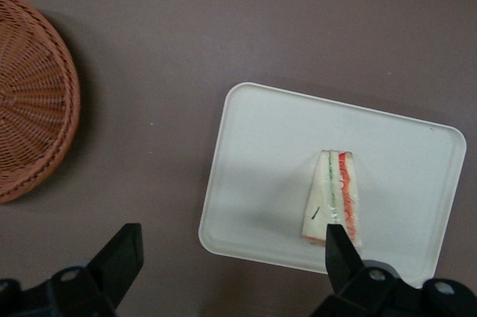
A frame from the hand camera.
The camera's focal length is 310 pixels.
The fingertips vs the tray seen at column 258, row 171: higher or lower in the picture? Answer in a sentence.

The fingertips are lower in the picture.

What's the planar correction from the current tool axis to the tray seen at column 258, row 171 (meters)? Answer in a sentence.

The in-plane displacement from the gripper axis to the tray seen at column 258, row 171 amounts to 0.011 meters right and 0.066 meters down.

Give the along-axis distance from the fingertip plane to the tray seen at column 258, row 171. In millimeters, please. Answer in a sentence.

The approach depth from the fingertips to the tray seen at column 258, row 171 is about 306 millimeters.

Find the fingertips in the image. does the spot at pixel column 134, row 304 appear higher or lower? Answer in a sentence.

The spot at pixel column 134, row 304 is lower in the image.

